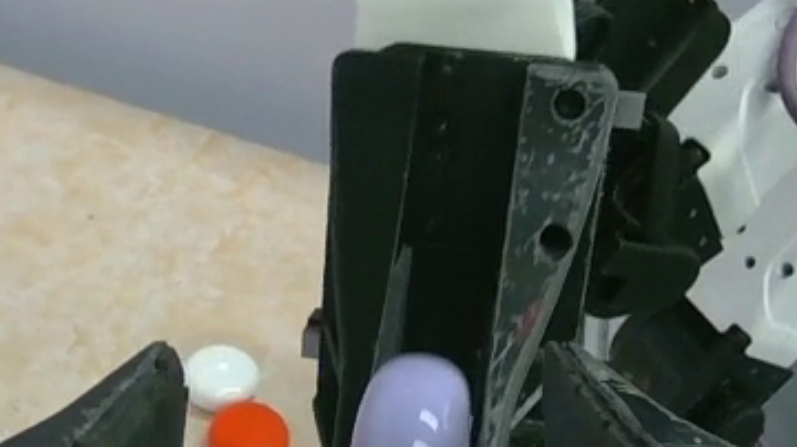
Are my fingertips within 0.81 m of the red disc?
a: No b: Yes
b

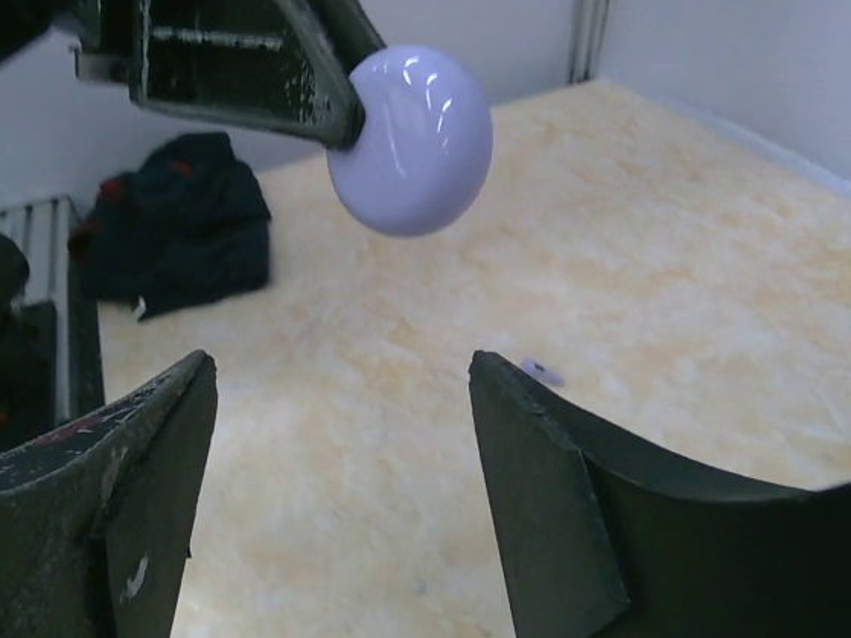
Are my fingertips within 0.8 m of the dark cloth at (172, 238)?
a: No b: Yes
b

